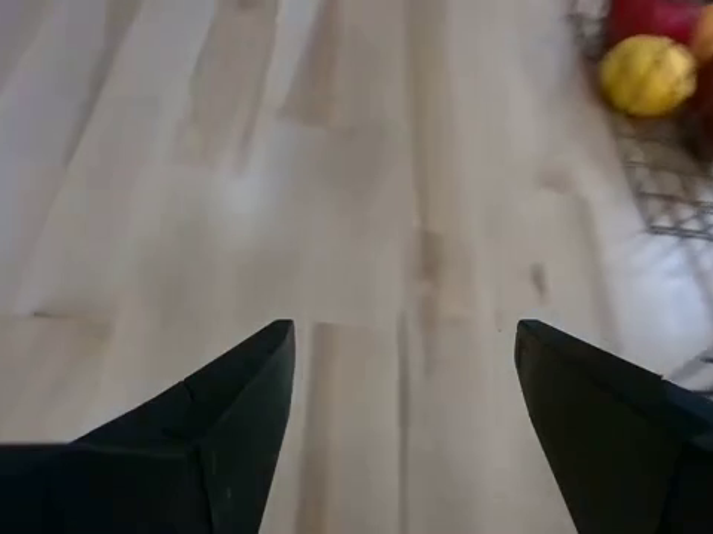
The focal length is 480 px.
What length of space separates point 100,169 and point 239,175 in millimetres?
69

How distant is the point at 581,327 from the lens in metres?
0.270

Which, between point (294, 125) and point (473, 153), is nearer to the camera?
point (294, 125)

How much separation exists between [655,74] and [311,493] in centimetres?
35.7

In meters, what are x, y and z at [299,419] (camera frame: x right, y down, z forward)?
(-0.025, 0.067, 0.214)

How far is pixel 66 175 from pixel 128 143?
1.40 inches

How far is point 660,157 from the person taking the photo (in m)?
0.359

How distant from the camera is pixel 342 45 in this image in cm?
34.0

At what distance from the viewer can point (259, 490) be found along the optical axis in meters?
0.083

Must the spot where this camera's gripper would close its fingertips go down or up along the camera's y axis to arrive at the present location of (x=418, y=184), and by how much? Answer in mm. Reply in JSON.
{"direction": "up", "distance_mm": 68}

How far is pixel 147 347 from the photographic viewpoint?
0.706 feet

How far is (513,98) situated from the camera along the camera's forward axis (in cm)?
35.4

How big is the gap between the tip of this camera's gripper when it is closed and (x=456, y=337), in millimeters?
147

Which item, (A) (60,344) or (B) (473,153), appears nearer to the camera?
(A) (60,344)

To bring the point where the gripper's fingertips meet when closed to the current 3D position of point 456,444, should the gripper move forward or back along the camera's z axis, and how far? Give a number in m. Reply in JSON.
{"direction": "forward", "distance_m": 0.115}

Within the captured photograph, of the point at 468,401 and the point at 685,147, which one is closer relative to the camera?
the point at 468,401

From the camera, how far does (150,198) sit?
0.250m

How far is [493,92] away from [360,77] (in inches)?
3.99

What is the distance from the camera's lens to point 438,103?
13.12 inches

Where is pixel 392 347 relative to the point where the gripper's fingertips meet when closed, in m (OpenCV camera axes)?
(0.004, 0.022, 0.131)

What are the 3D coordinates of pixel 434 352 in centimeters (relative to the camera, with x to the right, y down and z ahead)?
(4.0, 4.3, 24.3)

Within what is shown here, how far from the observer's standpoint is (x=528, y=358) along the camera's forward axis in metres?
0.100

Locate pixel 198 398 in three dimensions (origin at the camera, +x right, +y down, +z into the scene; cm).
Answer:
(-2.2, 1.9, 7.0)

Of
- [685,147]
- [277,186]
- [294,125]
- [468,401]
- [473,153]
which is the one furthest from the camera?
[685,147]

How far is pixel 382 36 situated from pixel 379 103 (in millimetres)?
70

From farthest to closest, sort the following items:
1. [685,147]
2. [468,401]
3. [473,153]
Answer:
[685,147]
[473,153]
[468,401]

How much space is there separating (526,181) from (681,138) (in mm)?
166
